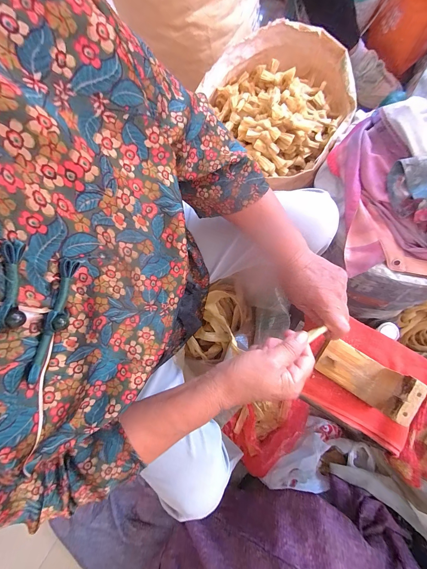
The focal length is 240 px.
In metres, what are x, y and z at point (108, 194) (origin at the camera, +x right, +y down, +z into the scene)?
(-0.070, -0.060, 0.162)

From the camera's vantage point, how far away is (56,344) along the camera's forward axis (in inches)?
6.43

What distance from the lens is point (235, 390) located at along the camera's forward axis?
0.813 ft

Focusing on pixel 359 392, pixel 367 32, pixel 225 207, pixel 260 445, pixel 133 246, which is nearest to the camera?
pixel 133 246

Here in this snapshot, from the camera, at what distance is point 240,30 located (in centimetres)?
63.7

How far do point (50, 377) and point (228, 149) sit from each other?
285 mm

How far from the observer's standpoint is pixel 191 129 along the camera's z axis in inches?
9.83

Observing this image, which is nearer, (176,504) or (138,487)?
(176,504)

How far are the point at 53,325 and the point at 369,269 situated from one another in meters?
0.462

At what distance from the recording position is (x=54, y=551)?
44.42 inches

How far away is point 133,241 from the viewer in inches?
7.42

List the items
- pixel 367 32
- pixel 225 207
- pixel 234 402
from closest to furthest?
pixel 234 402, pixel 225 207, pixel 367 32

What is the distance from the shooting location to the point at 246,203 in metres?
0.315

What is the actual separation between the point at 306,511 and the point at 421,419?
0.936ft

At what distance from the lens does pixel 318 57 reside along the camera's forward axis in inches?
22.10

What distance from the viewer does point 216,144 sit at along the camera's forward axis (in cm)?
28.1

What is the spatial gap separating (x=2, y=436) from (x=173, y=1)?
804mm

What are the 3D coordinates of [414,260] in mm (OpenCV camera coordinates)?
(328, -39, 408)

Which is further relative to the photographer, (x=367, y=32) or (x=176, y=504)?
(x=367, y=32)

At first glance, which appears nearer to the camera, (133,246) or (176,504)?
(133,246)

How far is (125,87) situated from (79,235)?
0.098 meters

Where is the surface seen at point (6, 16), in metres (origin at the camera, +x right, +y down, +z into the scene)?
(-0.094, -0.121, 0.111)

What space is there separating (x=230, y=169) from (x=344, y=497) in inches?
29.47
